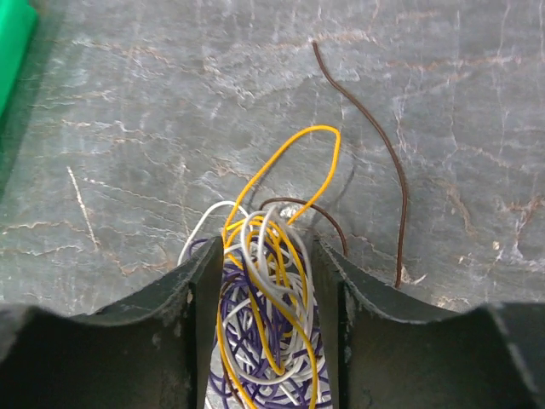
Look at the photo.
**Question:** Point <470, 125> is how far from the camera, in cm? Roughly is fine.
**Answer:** 16 centimetres.

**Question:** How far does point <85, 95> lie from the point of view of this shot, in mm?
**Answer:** 243 millimetres.

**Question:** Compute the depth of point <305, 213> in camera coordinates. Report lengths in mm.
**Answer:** 182 millimetres.

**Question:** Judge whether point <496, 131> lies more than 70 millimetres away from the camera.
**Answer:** Yes.

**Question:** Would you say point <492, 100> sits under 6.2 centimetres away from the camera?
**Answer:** No.

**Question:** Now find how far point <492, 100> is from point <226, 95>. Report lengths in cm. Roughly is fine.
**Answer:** 14 centimetres.

